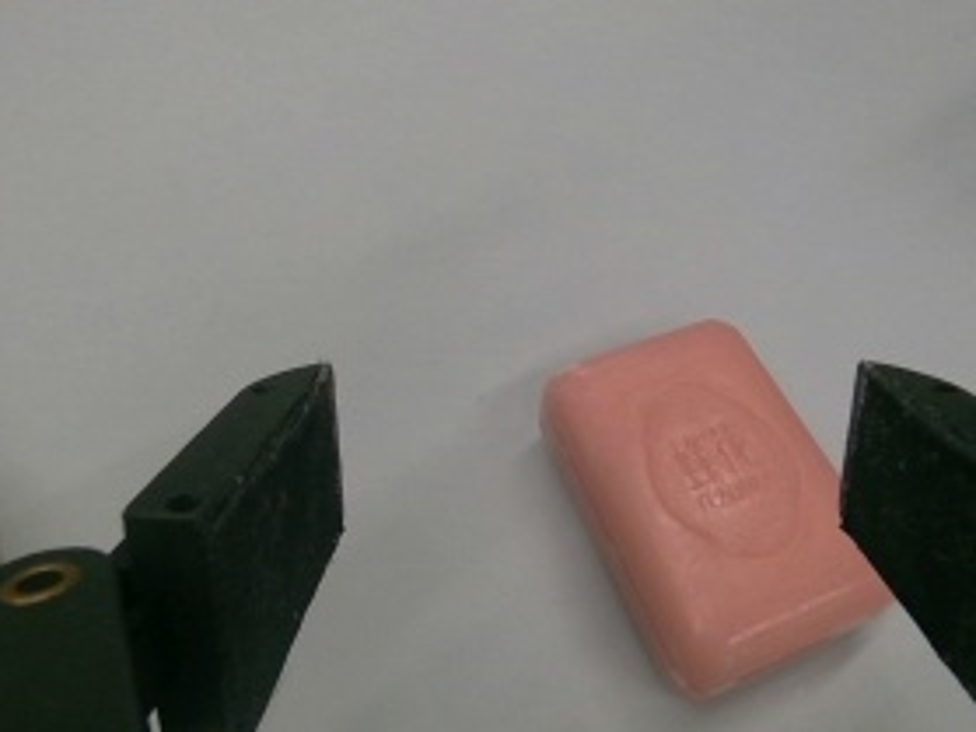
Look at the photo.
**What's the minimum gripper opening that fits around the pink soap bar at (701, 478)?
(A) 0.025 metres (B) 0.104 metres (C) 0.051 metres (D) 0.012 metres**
C

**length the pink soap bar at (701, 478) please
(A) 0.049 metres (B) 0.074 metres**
B

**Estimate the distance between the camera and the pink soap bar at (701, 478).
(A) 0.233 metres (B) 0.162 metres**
B

